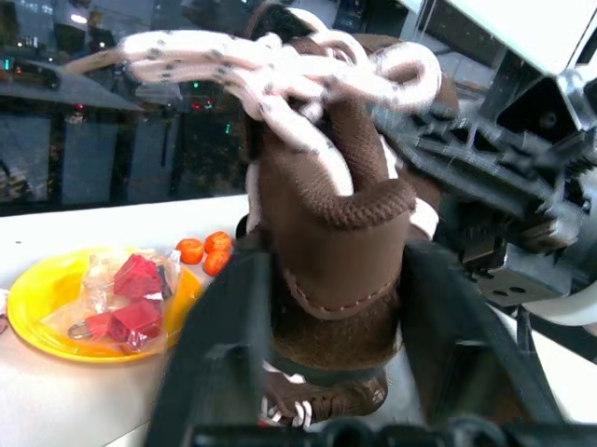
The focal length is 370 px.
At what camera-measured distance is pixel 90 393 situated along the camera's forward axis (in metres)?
0.312

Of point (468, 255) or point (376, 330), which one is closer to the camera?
point (376, 330)

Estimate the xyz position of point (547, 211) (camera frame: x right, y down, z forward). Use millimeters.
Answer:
(79, -4, 114)

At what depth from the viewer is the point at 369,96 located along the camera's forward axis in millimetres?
83

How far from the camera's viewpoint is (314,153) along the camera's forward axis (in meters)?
0.081

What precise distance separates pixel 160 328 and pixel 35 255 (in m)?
0.208

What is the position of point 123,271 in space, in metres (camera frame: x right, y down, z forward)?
(-0.196, 0.055, 0.411)

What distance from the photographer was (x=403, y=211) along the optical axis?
7.0 centimetres

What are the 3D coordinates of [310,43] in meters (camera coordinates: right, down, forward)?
(0.003, -0.045, 0.090)

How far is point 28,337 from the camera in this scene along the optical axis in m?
0.326

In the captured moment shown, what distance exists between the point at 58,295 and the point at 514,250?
1.407ft

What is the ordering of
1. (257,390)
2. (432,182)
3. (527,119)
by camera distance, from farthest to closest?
1. (527,119)
2. (432,182)
3. (257,390)

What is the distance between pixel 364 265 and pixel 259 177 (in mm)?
36

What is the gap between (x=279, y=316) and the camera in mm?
90

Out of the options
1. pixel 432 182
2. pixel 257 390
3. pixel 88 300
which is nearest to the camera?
pixel 257 390

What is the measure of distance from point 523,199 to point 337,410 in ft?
0.846

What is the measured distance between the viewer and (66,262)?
0.420m

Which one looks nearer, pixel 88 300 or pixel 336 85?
pixel 336 85

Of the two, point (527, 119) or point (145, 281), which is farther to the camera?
point (145, 281)

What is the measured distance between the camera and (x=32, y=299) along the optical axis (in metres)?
0.364

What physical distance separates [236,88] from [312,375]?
0.076 meters

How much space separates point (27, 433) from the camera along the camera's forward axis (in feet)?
0.886

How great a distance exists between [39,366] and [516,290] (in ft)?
1.234
